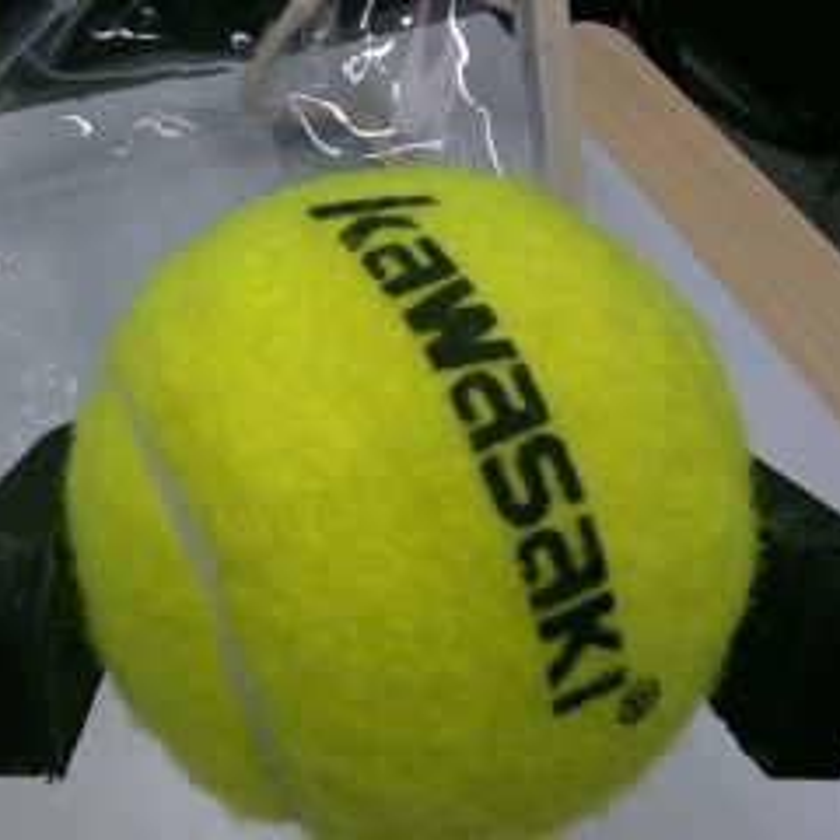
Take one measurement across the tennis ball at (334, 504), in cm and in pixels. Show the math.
Physical size: about 5.9 cm
Endpoints: (68, 504), (754, 504)
Apparent size = 754 - 68 = 686 px
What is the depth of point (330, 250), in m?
0.062
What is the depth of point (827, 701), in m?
0.072
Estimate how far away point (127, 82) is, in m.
0.375
